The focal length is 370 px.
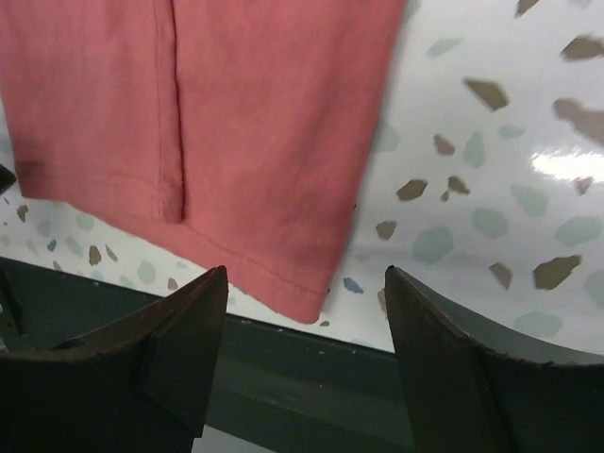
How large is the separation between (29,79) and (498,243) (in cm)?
27.7

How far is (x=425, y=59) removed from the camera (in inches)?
5.58

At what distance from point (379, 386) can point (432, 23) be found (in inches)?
7.17

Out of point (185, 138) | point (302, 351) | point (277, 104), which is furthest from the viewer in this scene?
point (302, 351)

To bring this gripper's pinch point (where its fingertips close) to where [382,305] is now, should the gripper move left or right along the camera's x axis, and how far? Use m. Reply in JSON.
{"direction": "right", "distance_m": 0.039}

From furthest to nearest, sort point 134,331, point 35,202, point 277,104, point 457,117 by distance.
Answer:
point 35,202 → point 277,104 → point 457,117 → point 134,331

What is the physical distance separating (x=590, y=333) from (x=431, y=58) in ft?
0.439

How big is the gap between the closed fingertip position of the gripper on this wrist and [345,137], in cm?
6.4

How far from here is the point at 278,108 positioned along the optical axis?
0.565 ft

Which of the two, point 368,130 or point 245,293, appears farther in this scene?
point 245,293

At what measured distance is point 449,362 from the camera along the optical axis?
0.083 m

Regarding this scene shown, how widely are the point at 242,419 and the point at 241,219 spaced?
16.4 cm

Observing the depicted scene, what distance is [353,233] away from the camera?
18.4cm

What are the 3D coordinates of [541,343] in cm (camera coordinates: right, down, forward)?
(4.7, 2.3, 7.5)

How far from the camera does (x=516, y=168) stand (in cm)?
14.4

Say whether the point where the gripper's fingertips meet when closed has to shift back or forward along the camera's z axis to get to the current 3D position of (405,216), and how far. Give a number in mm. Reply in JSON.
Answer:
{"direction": "forward", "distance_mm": 20}

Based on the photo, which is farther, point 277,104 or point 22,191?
point 22,191

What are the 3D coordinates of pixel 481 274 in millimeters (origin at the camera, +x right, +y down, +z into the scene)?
(78, 19, 166)

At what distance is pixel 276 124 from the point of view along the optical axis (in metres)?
0.176

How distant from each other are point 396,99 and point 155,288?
8.00 inches

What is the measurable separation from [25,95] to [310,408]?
10.47 inches

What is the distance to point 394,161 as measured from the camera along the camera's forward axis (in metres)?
0.162

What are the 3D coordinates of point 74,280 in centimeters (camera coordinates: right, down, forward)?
(-18.7, 3.8, 29.2)

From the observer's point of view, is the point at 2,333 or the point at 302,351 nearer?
the point at 302,351

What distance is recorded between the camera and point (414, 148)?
156 mm

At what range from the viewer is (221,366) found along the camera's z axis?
0.260 m

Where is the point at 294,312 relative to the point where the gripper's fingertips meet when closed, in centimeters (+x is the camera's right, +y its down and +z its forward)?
(-0.7, 2.6, 5.2)
